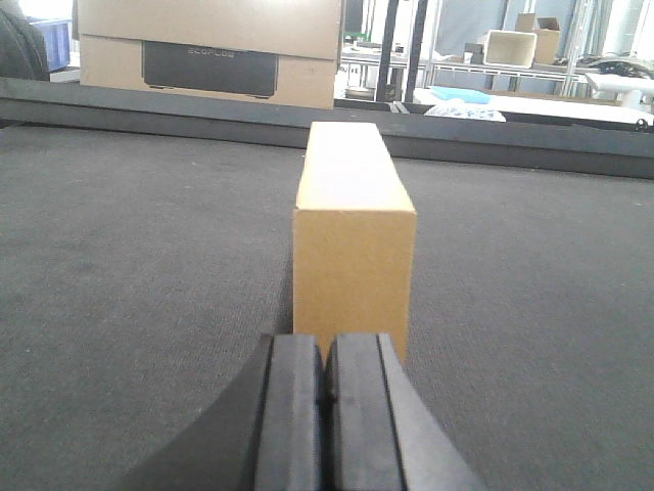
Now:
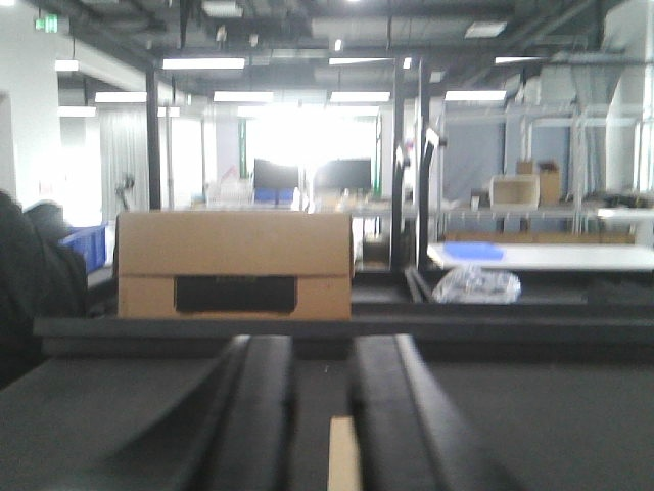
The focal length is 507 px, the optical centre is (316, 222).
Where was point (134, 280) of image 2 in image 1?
[96, 41]
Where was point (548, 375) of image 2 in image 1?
[526, 175]
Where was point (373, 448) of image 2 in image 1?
on the gripper
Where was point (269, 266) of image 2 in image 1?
[248, 41]
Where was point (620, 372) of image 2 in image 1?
[598, 179]
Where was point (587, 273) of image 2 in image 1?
[571, 120]
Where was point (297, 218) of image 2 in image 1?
out of view
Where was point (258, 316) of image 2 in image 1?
[233, 97]
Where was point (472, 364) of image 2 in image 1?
[451, 163]
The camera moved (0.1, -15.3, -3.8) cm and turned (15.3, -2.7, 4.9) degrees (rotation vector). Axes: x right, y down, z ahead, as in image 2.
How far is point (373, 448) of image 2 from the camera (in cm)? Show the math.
Same point in image 1: it moves with the camera, so can't triangulate
Estimated depth: about 6.9 cm
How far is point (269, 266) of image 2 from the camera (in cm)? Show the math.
Same point in image 1: (248, 41)
Lens distortion: small
Without the rotation = (248, 41) rotated by (-15.3, 2.7, -4.9) degrees = (267, 189)
Shift in y = 189 - 266 = -77 px
Pixels from centre = 189 - 222 = -33 px
Depth = (focal length * move down - pixels from centre * move ahead) / shift = (507 * (-15.3) - (-33) * (-3.8)) / (-77) = (-7757.1 - 125.4) / (-77) = -7882.5 / (-77) = 102.4 cm
